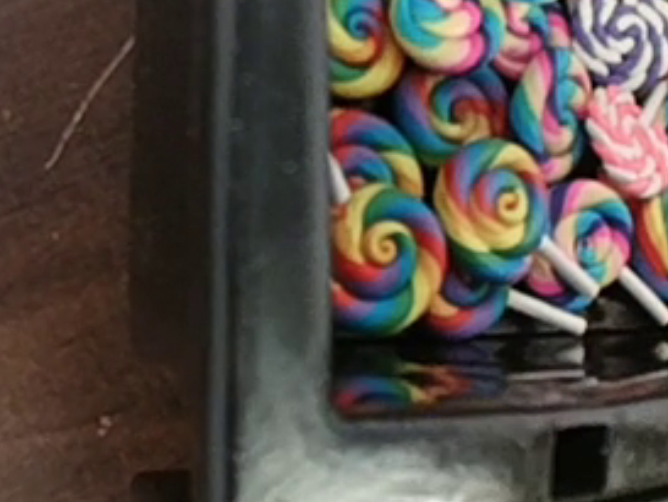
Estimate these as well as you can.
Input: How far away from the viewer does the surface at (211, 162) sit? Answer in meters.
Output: 0.065 meters.
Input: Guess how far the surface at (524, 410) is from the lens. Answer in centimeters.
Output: 7.4 centimeters.
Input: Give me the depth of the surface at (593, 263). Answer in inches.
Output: 6.3 inches.
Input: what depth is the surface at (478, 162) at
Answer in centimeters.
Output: 14.7 centimeters.
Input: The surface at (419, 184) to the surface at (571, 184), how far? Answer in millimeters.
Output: 35 millimeters.
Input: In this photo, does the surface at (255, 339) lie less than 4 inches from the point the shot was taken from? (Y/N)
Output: Y.
